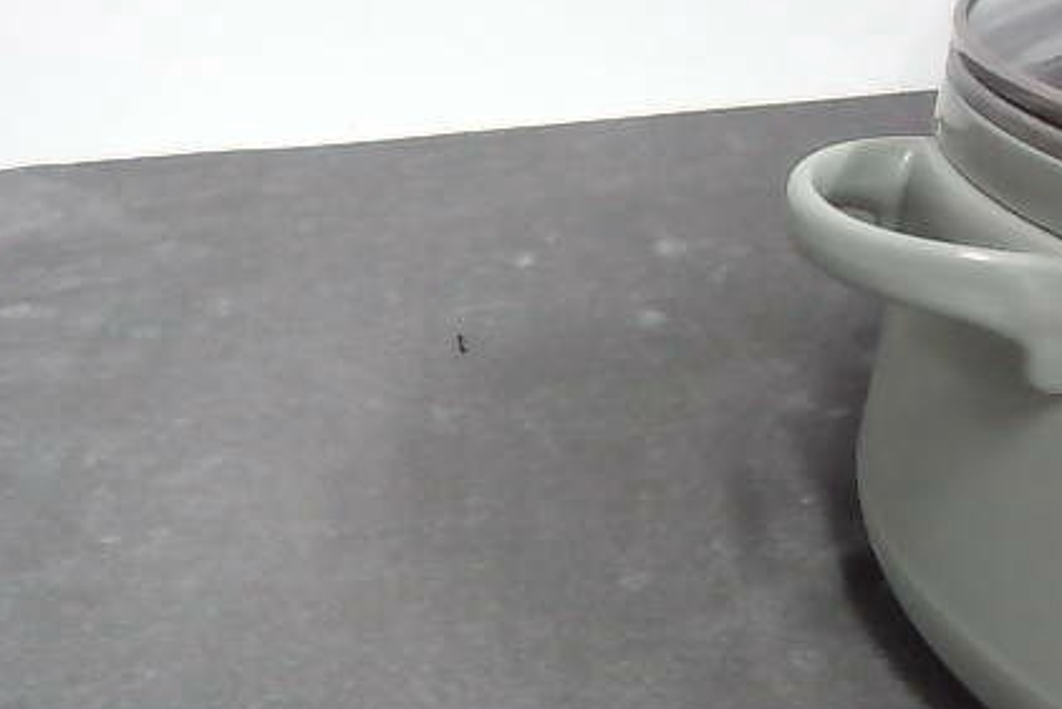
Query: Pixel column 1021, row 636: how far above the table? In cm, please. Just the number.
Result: 4.8
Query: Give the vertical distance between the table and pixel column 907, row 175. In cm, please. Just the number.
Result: 12.0
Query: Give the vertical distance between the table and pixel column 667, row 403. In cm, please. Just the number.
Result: 0.0
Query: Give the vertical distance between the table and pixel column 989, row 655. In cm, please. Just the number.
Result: 3.9
